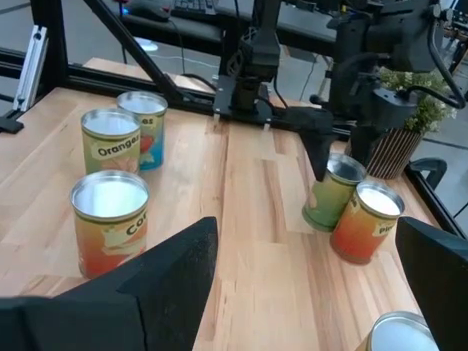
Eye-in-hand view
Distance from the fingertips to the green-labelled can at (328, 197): 348 mm.
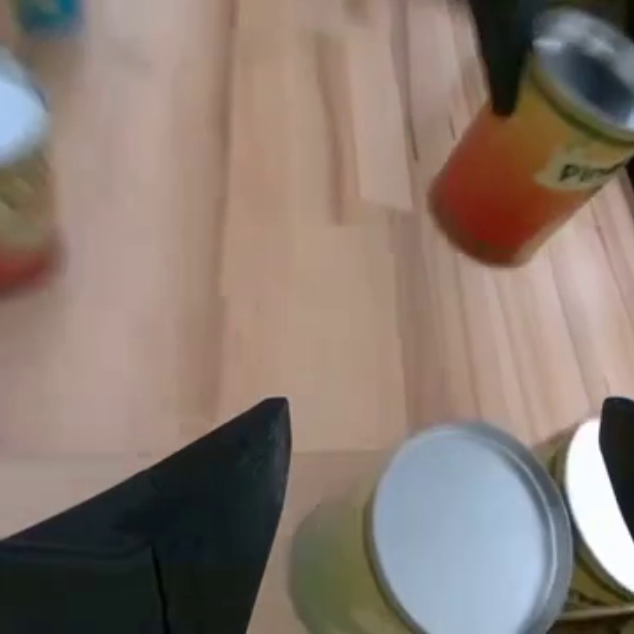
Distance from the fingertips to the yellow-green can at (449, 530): 76 mm.
